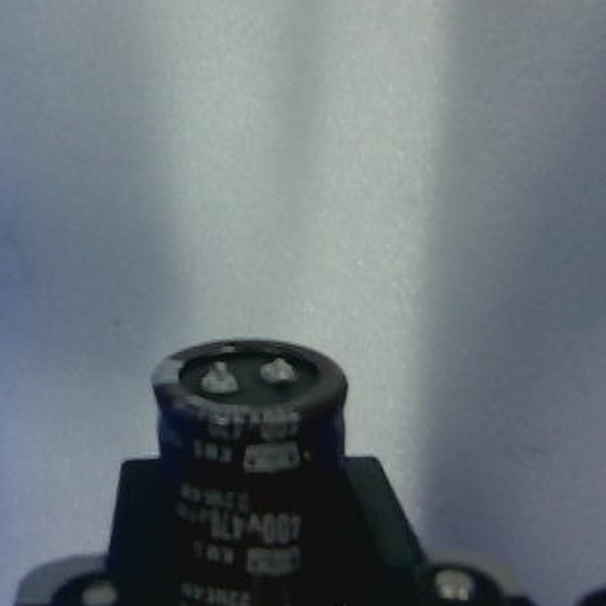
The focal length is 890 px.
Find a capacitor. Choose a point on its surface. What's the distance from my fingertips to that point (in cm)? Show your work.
Where the fingertips would meet: at (250, 512), depth ≈ 16.0 cm
Capacitor: at (248, 424), depth ≈ 12.6 cm
Forward = object depth - fingertip depth = 12.6 - 16.0 = -3.4 cm
Right of the fingertips ≈ -0.3 cm
Down from the fingertips ≈ -2.5 cm
Total distance = √(forward² + right² + down²) = √((-3.4)² + (-0.3)² + (-2.5)²) = 4.2 cm
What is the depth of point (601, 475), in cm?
22.0
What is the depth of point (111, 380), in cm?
22.1
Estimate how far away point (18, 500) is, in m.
0.228
